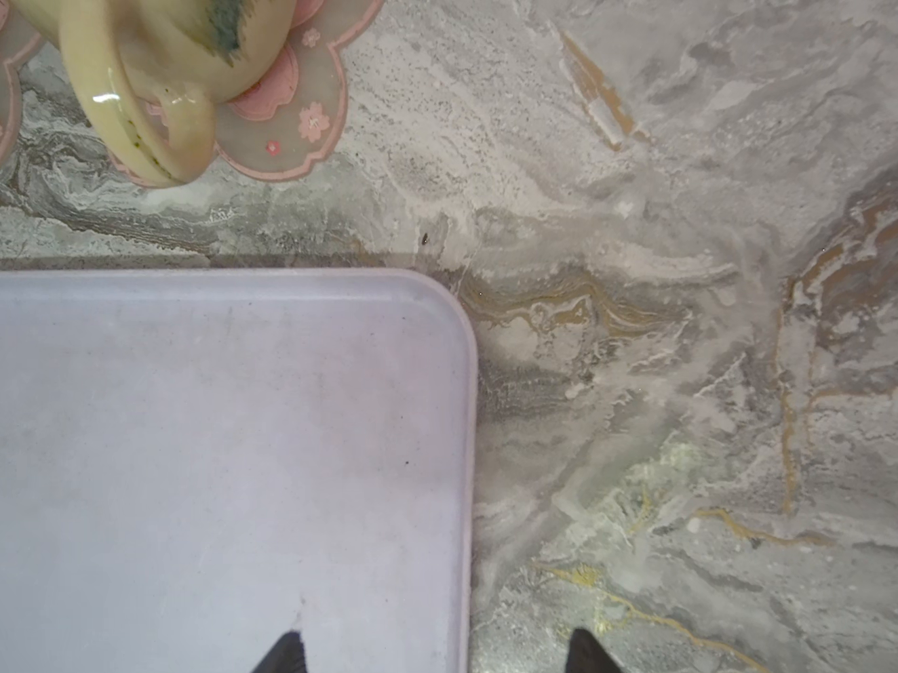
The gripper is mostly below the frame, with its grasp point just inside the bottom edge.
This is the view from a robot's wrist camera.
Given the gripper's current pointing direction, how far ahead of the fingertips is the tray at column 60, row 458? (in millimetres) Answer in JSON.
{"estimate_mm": 119}
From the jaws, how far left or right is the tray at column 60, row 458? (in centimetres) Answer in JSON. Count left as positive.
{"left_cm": 17.2}
